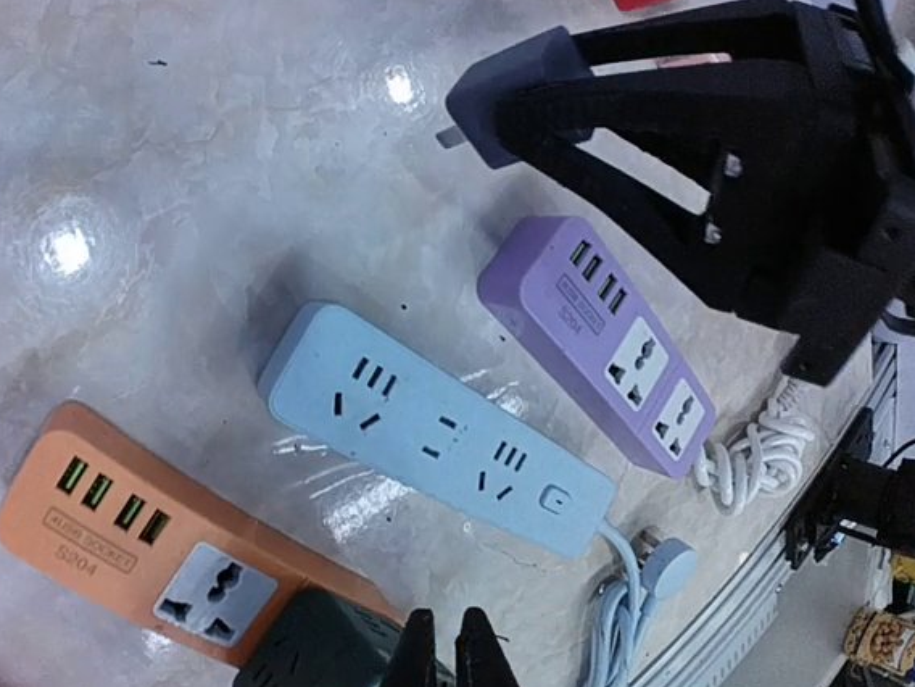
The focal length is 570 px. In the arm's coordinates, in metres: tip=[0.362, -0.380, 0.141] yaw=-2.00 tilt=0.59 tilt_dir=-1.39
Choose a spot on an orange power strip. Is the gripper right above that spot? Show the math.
Orange power strip: pixel (95, 512)
Going straight down, the gripper lands at: (276, 444)
Gap right in the image ≈ -0.069 m
Gap up in the image ≈ -0.005 m
Image right, in the arm's axes = (cos(yaw), sin(yaw)) = (cos(-2.00), sin(-2.00)) = (-0.416, -0.909)
Image up, in the arm's axes = (-sin(yaw), cos(yaw)) = (0.909, -0.416)
Move = gap right × image right + gap up × image up = -0.069 × (-0.416, -0.909) + (-0.005) × (0.909, -0.416) = (0.024, 0.065) m
Goal = tip + move = (0.362, -0.380) + (0.024, 0.065) = (0.386, -0.315) m
Length of the move = √(0.024² + 0.065²) = 0.069 m
Lined up (within 0.02 m)? 0.069 ≥ 0.02, so no
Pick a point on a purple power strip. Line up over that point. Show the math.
Purple power strip: pixel (554, 286)
Going straight down, the gripper lands at: (276, 444)
Gap right in the image ≈ 0.107 m
Gap up in the image ≈ 0.057 m
Image right, in the arm's axes = (cos(yaw), sin(yaw)) = (cos(-2.00), sin(-2.00)) = (-0.416, -0.909)
Image up, in the arm's axes = (-sin(yaw), cos(yaw)) = (0.909, -0.416)
Move = gap right × image right + gap up × image up = 0.107 × (-0.416, -0.909) + 0.057 × (0.909, -0.416) = (0.007, -0.121) m
Goal = tip + move = (0.362, -0.380) + (0.007, -0.121) = (0.369, -0.501) m
Length of the move = √(0.007² + (-0.121)²) = 0.121 m
Already lined up (within 0.02 m)? 0.121 ≥ 0.02, so no
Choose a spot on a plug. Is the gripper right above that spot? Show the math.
Plug: pixel (546, 57)
Going straight down, the gripper lands at: (276, 444)
Gap right in the image ≈ 0.054 m
Gap up in the image ≈ 0.122 m
Image right, in the arm's axes = (cos(yaw), sin(yaw)) = (cos(-2.00), sin(-2.00)) = (-0.416, -0.909)
Image up, in the arm's axes = (-sin(yaw), cos(yaw)) = (0.909, -0.416)
Move = gap right × image right + gap up × image up = 0.054 × (-0.416, -0.909) + 0.122 × (0.909, -0.416) = (0.088, -0.100) m
Goal = tip + move = (0.362, -0.380) + (0.088, -0.100) = (0.450, -0.480) m
Length of the move = √(0.088² + (-0.100)²) = 0.133 m
Lined up (within 0.02 m)? 0.133 ≥ 0.02, so no
